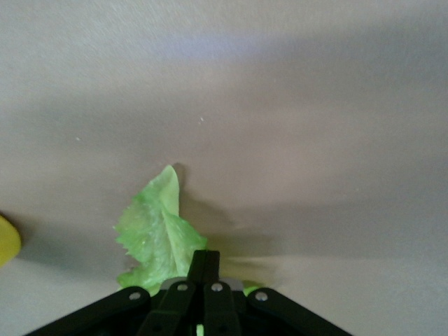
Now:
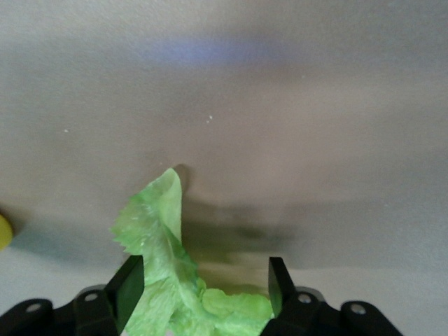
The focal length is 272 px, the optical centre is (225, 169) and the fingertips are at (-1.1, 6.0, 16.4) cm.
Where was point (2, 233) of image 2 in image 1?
[11, 244]
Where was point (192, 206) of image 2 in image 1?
[189, 202]
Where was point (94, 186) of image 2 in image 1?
[100, 190]
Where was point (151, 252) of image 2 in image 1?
[152, 251]
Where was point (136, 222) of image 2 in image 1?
[138, 221]
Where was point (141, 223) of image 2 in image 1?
[143, 222]
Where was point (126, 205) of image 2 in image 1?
[129, 205]
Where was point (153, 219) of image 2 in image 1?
[154, 218]
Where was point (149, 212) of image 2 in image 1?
[150, 211]
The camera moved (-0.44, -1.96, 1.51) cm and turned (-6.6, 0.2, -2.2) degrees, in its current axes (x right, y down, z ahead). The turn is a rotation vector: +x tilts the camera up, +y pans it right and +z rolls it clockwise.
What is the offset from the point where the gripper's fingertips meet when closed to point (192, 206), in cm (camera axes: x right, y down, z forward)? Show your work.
Same point in image 1: (189, 202)
Lens distortion: small
With the camera's turn undone = (189, 202) rotated by (6.6, -0.2, 2.2) degrees = (188, 169)
Disparity in y = 169 - 206 = -37 px
Pixels from centre = 169 - 169 = 0 px
Depth = (focal length * move down - pixels from centre * move ahead) / disparity = (272 * (-1.96) - 0 * 1.51) / (-37) = (-533.12 - 0) / (-37) = -533.12 / (-37) = 14.4 cm
Right of the camera = (x - centre x) * depth / focal length = (192 - 225) * 14.4 / 272 = -1.7 cm
Down from the camera = (y - centre y) * depth / focal length = (206 - 169) * 14.4 / 272 = 2.0 cm
Offset = (right, down, depth) - fingertips = (-1.7, 2.0, 14.4) - (-1.1, 6.0, 16.4) = (-0.6, -4.0, -2.0) cm
Between the fingers? no
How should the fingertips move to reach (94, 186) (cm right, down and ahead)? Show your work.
Same point in image 1: (100, 190)
Lens distortion: small
With the camera's turn undone = (100, 190) rotated by (6.6, -0.2, 2.2) degrees = (99, 154)
Disparity in y = 154 - 186 = -32 px
Pixels from centre = 154 - 169 = -15 px
Depth = (focal length * move down - pixels from centre * move ahead) / disparity = (272 * (-1.96) - (-15) * 1.51) / (-32) = (-533.12 - (-22.65)) / (-32) = -510.47 / (-32) = 16.0 cm
Right of the camera = (x - centre x) * depth / focal length = (94 - 225) * 16.0 / 272 = -7.7 cm
Down from the camera = (y - centre y) * depth / focal length = (186 - 169) * 16.0 / 272 = 1.0 cm
Offset = (right, down, depth) - fingertips = (-7.7, 1.0, 16.0) - (-1.1, 6.0, 16.4) = (-6.6, -5.0, -0.4) cm
Between the fingers? no
